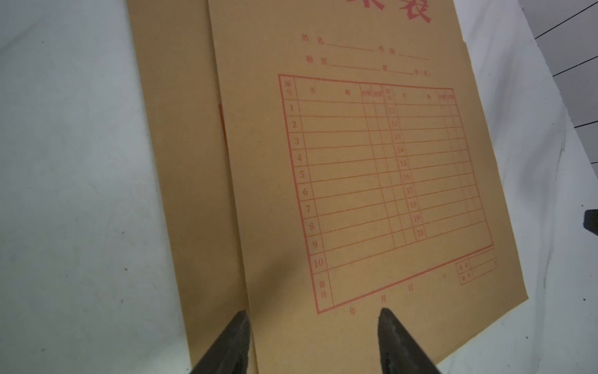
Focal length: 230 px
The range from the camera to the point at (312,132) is 148 mm.
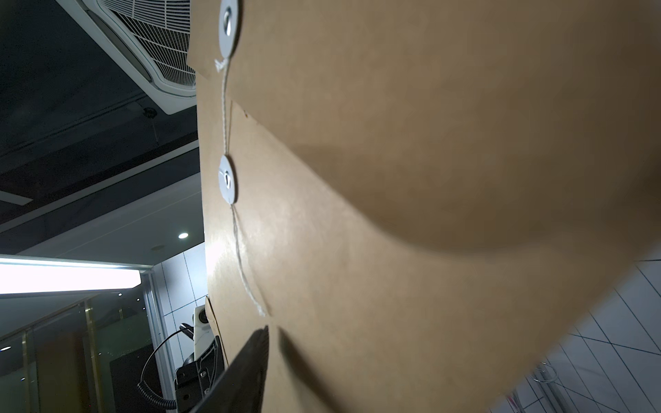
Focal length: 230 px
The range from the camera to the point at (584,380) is 563 mm.
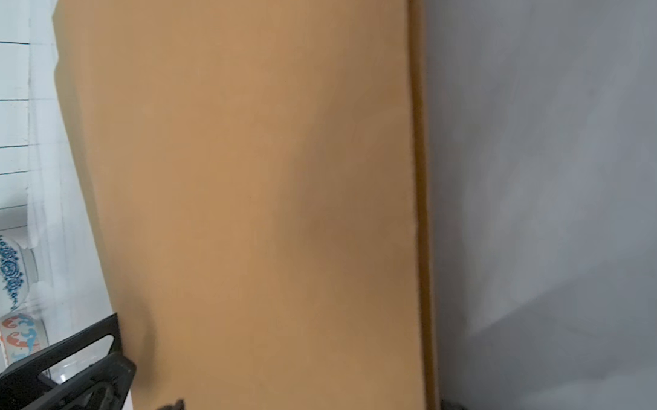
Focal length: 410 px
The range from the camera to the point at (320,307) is 121 mm.
